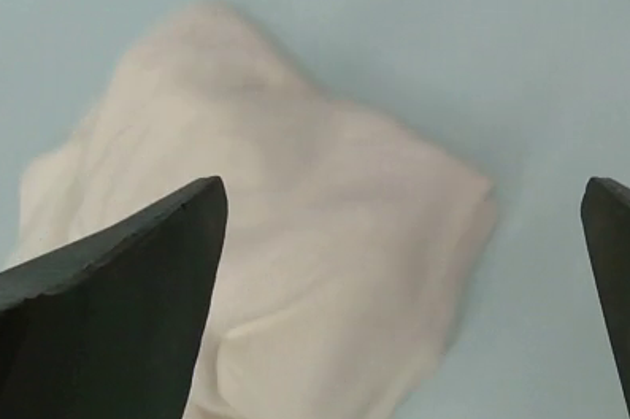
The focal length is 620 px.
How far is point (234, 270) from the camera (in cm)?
36.9
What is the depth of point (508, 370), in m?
0.37
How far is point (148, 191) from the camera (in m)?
0.38
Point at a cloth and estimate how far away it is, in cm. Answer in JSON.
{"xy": [357, 229], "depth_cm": 38.7}
